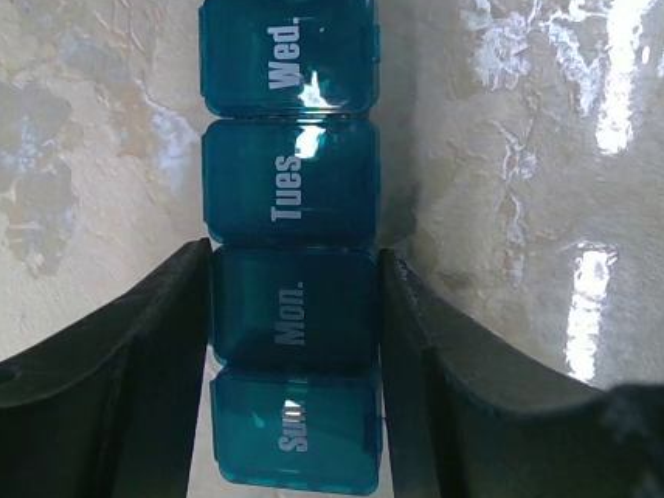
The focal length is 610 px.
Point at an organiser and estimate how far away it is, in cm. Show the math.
Location: (293, 55)
Edges: (200, 54), (377, 48)
Size in the image = √((377 − 200)² + (54 − 48)²) = 177 px
Real size ≈ 3.9 cm
Depth = focal length × real size / size in the image = 610 × 3.9 / 177 = 13.4 cm
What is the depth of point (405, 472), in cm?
10.1
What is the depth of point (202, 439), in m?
0.183
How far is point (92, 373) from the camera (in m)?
0.073
